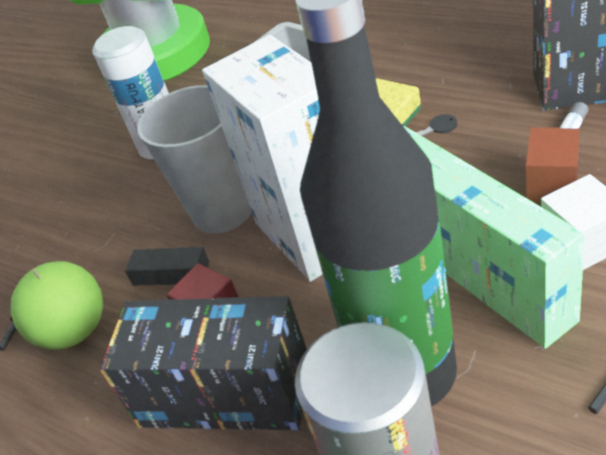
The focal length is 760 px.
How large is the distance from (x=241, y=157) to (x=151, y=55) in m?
0.192

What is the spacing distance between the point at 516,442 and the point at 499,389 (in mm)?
42

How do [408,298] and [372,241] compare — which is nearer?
[372,241]

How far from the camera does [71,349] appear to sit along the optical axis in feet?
2.098

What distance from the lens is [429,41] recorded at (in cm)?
85.9

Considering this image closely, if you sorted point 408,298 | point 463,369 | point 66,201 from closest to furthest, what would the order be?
point 408,298 → point 463,369 → point 66,201

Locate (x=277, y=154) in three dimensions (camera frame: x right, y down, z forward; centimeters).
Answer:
(-1.8, -5.2, 54.6)

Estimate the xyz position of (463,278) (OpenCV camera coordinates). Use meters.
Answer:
(0.124, 0.040, 0.591)

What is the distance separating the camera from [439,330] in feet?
1.601

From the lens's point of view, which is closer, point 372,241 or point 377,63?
point 372,241

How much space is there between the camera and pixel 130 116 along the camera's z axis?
0.764 m

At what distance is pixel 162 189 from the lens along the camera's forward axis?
769 mm

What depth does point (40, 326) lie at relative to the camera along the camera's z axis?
598 mm

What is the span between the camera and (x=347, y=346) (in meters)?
0.446

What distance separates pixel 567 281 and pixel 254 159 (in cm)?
24.5

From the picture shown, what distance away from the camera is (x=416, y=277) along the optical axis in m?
0.441

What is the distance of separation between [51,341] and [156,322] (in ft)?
0.403
